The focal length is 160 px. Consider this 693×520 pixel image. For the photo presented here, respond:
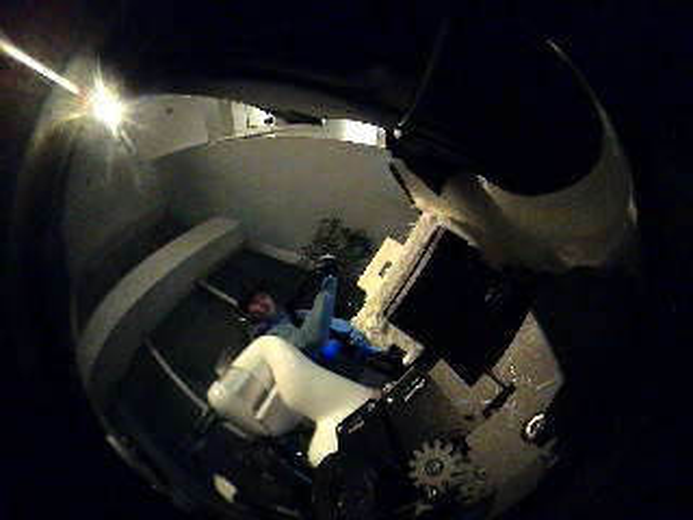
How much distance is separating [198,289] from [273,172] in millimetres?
2085

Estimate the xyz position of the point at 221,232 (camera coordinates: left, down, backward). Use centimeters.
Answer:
(195.2, -36.6, -221.1)

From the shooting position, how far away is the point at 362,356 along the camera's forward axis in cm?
71.3

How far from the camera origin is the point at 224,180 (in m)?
2.06

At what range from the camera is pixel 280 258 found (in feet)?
9.11

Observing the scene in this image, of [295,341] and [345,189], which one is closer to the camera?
[295,341]

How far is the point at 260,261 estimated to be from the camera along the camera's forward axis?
8.823 ft

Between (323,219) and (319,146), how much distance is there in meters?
0.88

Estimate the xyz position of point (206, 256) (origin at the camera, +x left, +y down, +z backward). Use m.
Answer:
(2.096, 0.012, -2.023)

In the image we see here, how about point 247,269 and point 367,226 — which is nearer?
point 367,226

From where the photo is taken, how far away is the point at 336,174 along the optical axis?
1701 mm

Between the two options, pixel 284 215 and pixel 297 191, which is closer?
pixel 297 191

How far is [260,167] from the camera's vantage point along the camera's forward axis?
1.84 metres

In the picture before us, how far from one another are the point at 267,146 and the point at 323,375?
2.28 meters

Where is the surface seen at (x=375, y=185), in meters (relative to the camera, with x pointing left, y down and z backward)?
(-0.334, -0.764, -1.670)

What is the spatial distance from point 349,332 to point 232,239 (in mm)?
2682

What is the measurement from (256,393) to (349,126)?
4.21 m

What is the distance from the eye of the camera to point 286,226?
231.5 cm

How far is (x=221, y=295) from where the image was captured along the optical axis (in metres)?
1.81

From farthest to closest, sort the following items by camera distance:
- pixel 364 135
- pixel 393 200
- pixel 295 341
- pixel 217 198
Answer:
1. pixel 364 135
2. pixel 217 198
3. pixel 393 200
4. pixel 295 341

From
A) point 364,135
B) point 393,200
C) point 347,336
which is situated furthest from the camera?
point 364,135

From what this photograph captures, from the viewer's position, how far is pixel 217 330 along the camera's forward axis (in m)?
1.64

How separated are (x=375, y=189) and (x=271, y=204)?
1.44 m
